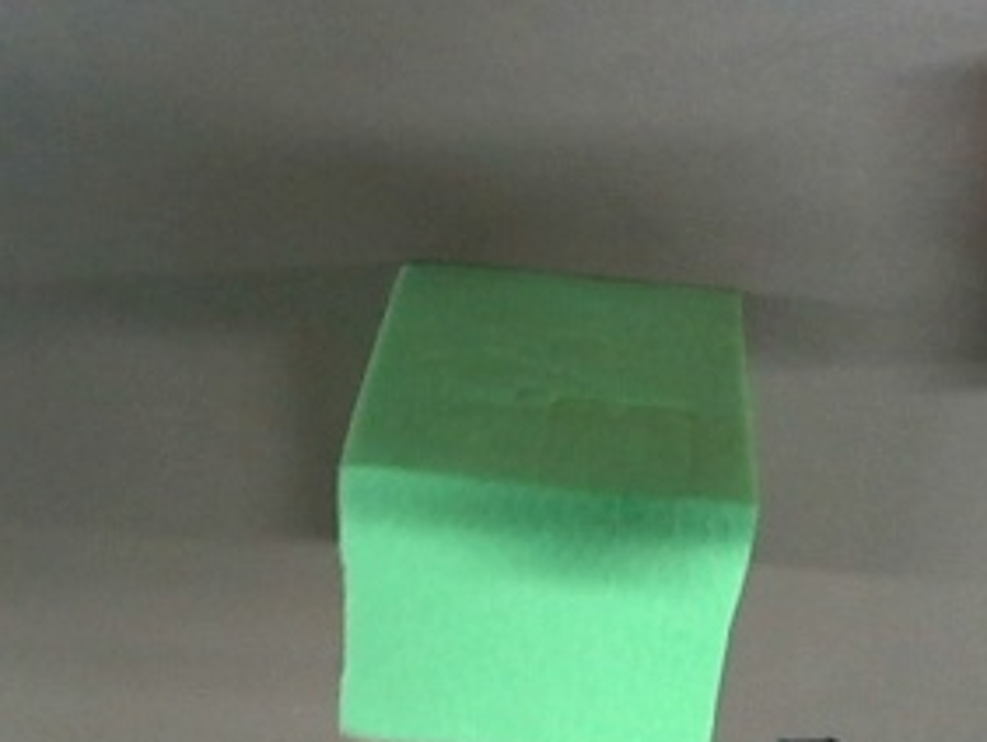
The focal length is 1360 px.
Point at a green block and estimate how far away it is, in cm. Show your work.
Location: (551, 470)
Edge pixels: (341, 497), (749, 537)
Span in pixels = sqrt((749 - 341)**2 + (537 - 497)**2) = 410 px
Actual span ~ 5.8 cm
Depth = focal length * actual span / span in pixels = 1360 * 5.8 / 410 = 19.2 cm
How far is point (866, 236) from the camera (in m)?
0.23
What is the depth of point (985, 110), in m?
0.21
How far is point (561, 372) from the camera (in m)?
0.21
